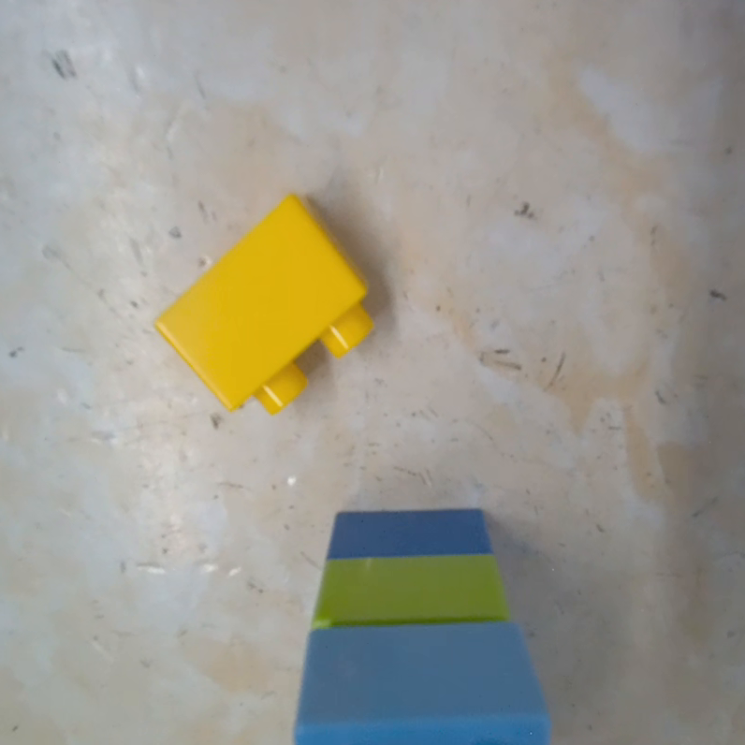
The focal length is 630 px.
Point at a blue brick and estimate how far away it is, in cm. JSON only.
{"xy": [366, 533], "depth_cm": 12.3}
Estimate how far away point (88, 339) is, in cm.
12.0
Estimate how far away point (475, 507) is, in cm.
13.2
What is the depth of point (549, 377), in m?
0.124
